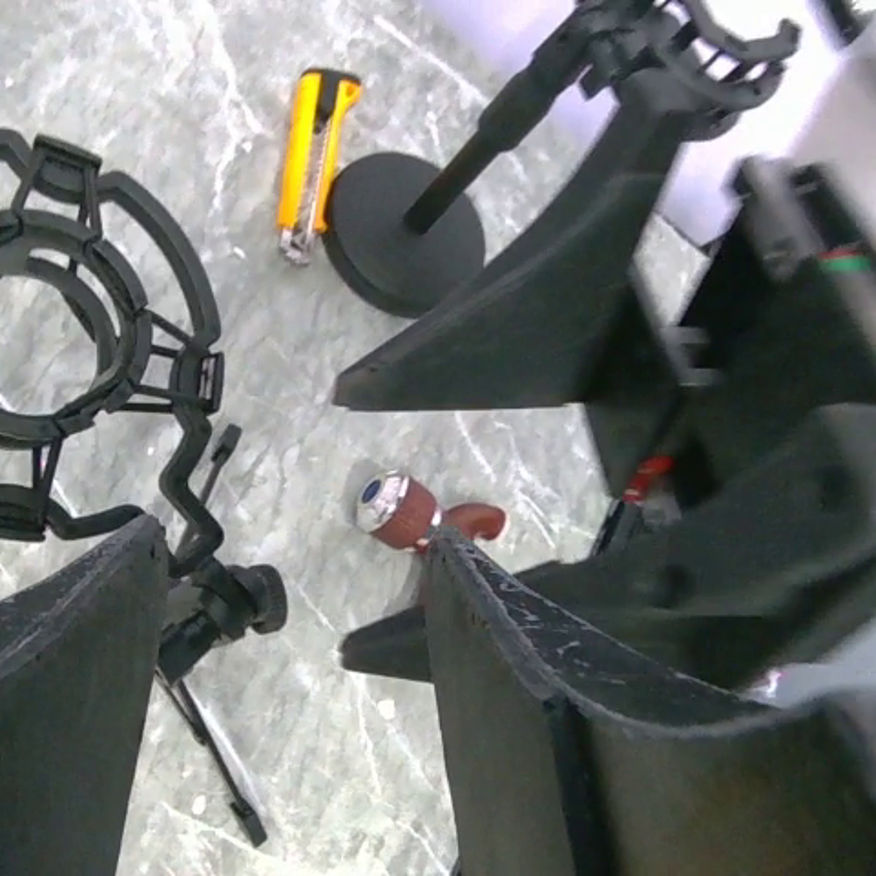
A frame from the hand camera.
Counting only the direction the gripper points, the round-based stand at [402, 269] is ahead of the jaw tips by 12 in.
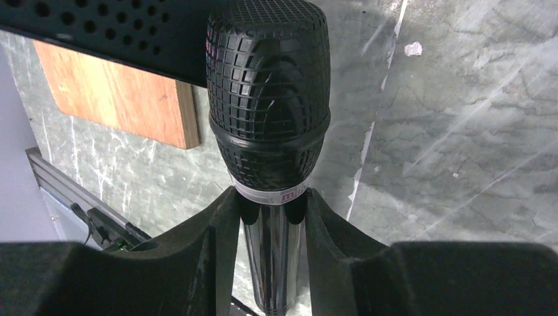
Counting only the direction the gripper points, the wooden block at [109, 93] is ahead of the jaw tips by 5 in.
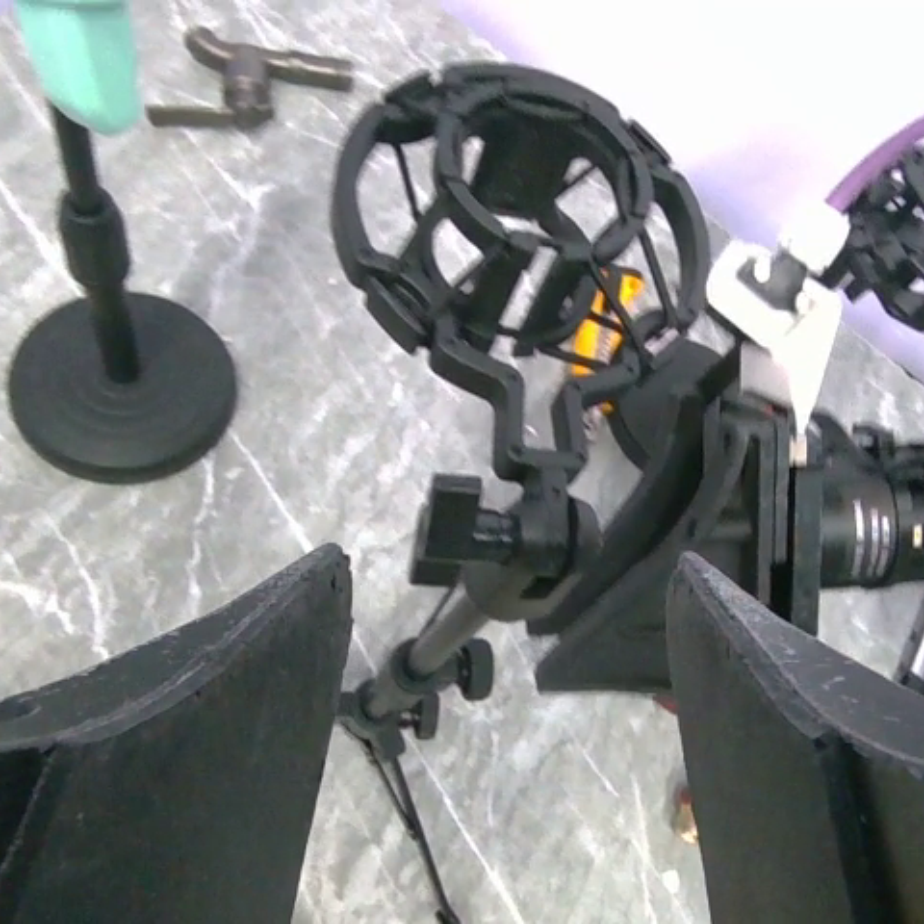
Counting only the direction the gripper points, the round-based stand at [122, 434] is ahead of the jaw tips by 8 in.
